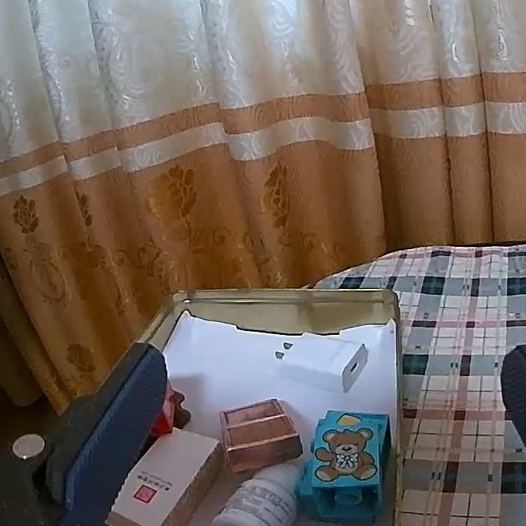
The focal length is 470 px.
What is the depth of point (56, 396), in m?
1.018
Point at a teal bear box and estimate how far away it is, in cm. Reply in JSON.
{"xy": [345, 463], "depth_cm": 19.6}
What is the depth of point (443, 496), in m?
0.236
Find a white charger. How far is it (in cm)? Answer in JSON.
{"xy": [328, 363], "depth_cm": 32.6}
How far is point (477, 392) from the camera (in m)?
0.311
